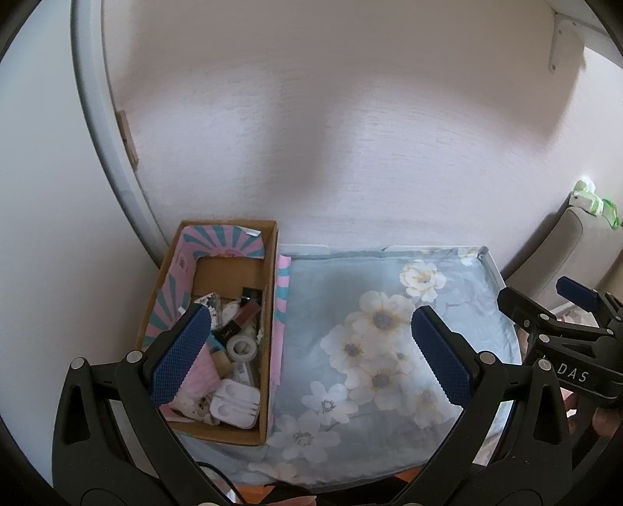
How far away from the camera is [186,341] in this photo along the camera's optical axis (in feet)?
0.262

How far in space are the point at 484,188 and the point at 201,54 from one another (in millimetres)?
441

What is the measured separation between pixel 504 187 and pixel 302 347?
0.446m

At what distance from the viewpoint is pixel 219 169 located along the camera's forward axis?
0.292 meters

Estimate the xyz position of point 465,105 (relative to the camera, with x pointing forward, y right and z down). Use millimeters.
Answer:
(217, 193, -175)

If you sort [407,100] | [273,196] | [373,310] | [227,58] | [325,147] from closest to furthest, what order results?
[227,58] → [407,100] → [325,147] → [273,196] → [373,310]

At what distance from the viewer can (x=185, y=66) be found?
0.178m

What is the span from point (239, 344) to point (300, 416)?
5.66 inches

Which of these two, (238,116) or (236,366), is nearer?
(238,116)

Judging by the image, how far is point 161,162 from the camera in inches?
10.54

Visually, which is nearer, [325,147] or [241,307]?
[325,147]

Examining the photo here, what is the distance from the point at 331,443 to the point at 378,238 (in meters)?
0.350

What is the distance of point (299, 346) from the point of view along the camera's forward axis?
36.8 cm

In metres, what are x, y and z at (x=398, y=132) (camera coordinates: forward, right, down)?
(0.259, 0.107, -0.139)

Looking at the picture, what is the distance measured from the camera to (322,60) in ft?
0.633

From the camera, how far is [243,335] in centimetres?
32.2

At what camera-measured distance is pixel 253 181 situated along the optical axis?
0.312 meters

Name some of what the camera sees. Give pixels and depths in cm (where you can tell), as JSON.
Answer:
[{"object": "tape roll", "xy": [241, 346], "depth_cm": 31.7}, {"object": "filled cardboard box", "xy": [269, 331]}, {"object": "floral cloth", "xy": [389, 350], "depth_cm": 36.3}, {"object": "wall", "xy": [331, 136], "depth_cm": 26.7}]
